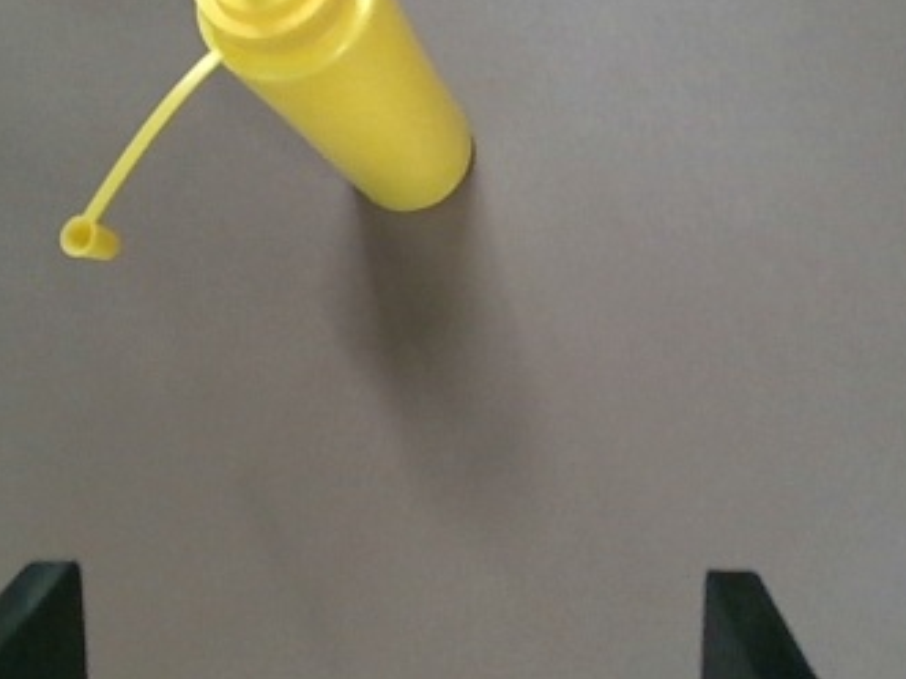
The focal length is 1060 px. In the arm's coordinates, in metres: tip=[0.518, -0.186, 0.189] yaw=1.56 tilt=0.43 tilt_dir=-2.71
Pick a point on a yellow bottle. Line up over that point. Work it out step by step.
Yellow bottle: pixel (296, 9)
Where the gripper would land: (550, 541)
Error right in the image: about -0.036 m
Error up in the image: about 0.124 m
Image right, in the arm's axes = (cos(yaw), sin(yaw)) = (cos(1.56), sin(1.56)) = (0.011, 1.000)
Image up, in the arm's axes = (-sin(yaw), cos(yaw)) = (-1.000, 0.011)
Move = error right * image right + error up * image up = -0.036 * (0.011, 1.000) + 0.124 * (-1.000, 0.011) = (-0.124, -0.035) m
Target = tip + move = (0.518, -0.186) + (-0.124, -0.035) = (0.394, -0.221) m
Length of the move = sqrt((-0.124)^2 + (-0.035)^2) = 0.129 m
Already lined up (within 0.02 m)? 0.129 >= 0.02, so no
